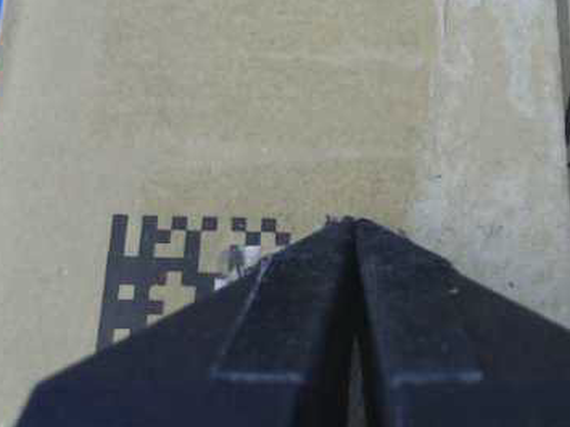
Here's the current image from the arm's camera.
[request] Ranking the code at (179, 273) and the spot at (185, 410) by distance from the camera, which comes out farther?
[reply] The code at (179, 273)
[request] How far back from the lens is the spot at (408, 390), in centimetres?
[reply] 9.6 centimetres
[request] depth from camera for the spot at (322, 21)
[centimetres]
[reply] 17.9 centimetres
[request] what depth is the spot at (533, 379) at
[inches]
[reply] 3.8 inches
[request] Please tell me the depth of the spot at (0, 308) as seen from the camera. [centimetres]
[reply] 16.0 centimetres
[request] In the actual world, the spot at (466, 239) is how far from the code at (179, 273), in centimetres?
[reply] 4.5 centimetres
